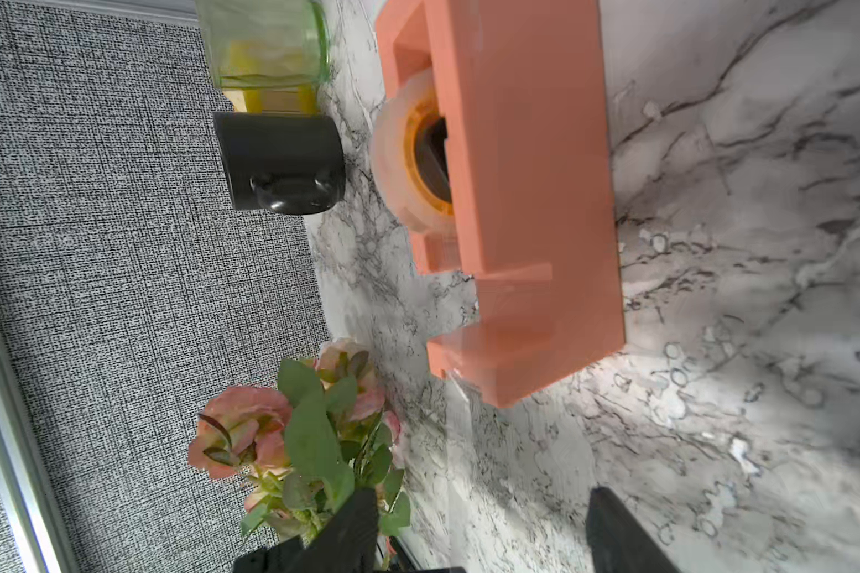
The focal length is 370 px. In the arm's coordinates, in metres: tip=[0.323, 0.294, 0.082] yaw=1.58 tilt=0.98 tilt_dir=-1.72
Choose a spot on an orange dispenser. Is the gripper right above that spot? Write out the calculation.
Orange dispenser: at (502, 39)
Where the gripper would land: (653, 414)
Gap right in the picture ≈ -0.031 m
Gap up in the picture ≈ 0.108 m
Picture right, in the arm's axes = (cos(yaw), sin(yaw)) = (cos(1.58), sin(1.58)) = (-0.009, 1.000)
Picture up, in the arm's axes = (-sin(yaw), cos(yaw)) = (-1.000, -0.009)
Move = gap right × picture right + gap up × picture up = -0.031 × (-0.009, 1.000) + 0.108 × (-1.000, -0.009) = (-0.108, -0.032) m
Target = tip + move = (0.323, 0.294) + (-0.108, -0.032) = (0.215, 0.262) m
Distance to move = √((-0.108)² + (-0.032)²) = 0.113 m
Lined up (within 0.02 m)? 0.113 ≥ 0.02, so no
